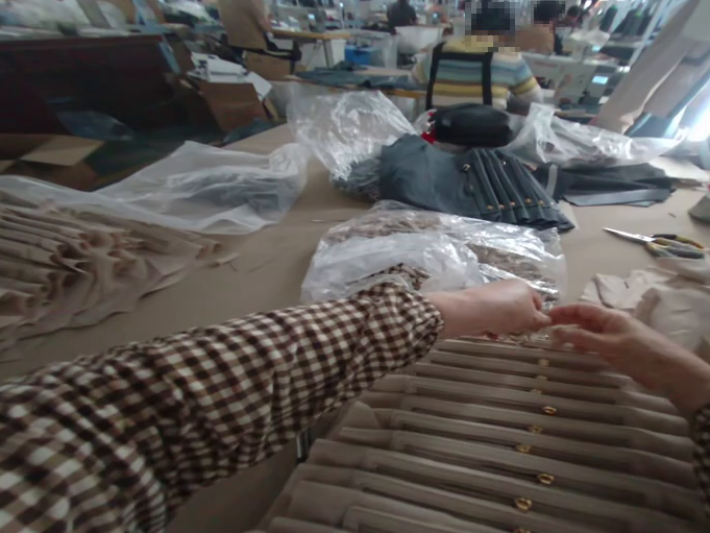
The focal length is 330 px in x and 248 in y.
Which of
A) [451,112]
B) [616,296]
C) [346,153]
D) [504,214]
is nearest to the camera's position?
[616,296]

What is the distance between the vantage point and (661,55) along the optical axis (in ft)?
2.118

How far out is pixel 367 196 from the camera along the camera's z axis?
67.5cm

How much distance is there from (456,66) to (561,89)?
1.861ft

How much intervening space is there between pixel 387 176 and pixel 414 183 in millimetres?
52

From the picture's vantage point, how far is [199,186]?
2.269ft

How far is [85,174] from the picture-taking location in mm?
2504

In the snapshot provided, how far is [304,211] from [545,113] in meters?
0.665

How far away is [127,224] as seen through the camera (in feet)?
2.036

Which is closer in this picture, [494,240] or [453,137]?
[494,240]

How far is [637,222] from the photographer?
1.862ft

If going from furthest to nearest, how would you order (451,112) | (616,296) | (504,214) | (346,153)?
1. (451,112)
2. (346,153)
3. (504,214)
4. (616,296)

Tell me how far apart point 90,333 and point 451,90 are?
4.785 ft

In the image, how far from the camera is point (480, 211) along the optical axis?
55.4 centimetres

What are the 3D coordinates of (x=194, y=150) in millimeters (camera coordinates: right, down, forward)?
(-343, -346, 868)

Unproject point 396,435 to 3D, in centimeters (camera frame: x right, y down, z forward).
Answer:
(3.5, 19.3, 27.1)

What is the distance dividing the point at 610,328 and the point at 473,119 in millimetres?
740

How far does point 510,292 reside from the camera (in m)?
0.257

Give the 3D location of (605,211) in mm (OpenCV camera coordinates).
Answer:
(536, -164, 611)

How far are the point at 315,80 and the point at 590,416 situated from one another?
2143 mm

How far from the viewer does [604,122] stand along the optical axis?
79.6 cm

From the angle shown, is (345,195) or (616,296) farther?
(345,195)

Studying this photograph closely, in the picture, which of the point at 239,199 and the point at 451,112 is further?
the point at 451,112
